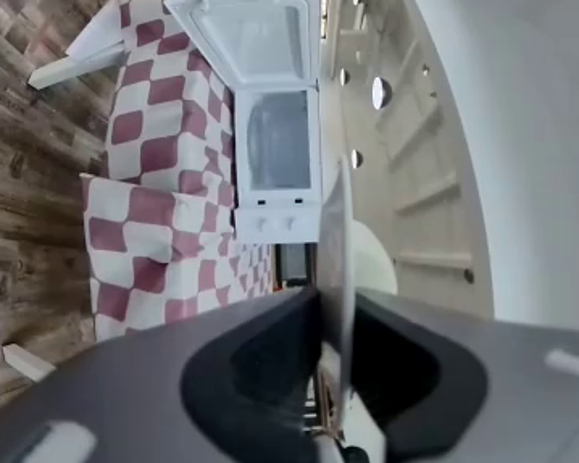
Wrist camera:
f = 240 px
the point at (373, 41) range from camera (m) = 4.06
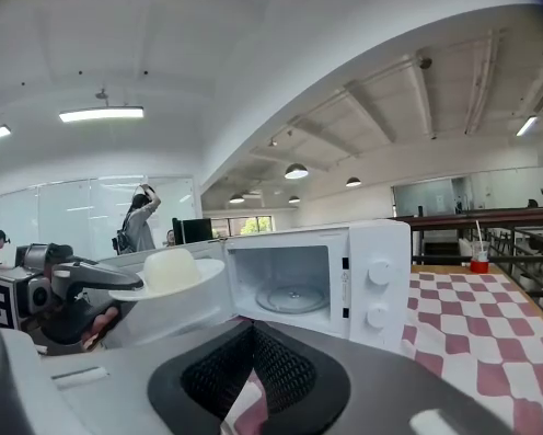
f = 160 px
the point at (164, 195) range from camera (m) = 2.95
